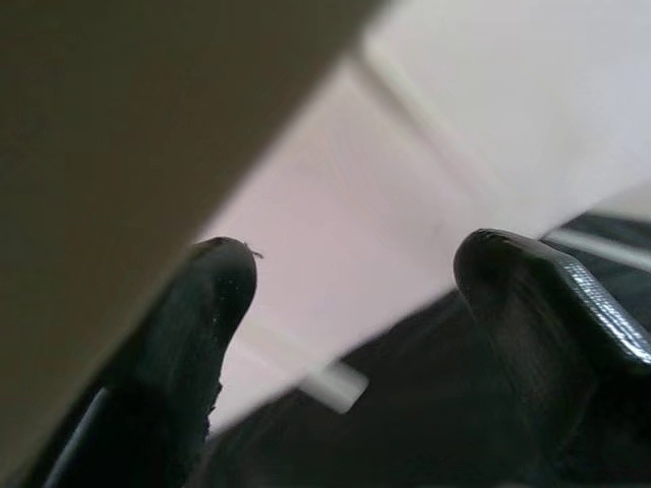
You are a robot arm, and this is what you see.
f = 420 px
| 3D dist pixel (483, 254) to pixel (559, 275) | 24 mm |
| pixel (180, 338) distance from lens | 66 mm |
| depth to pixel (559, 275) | 70 mm |
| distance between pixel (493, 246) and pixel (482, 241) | 6 mm |
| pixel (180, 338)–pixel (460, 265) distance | 69 mm |
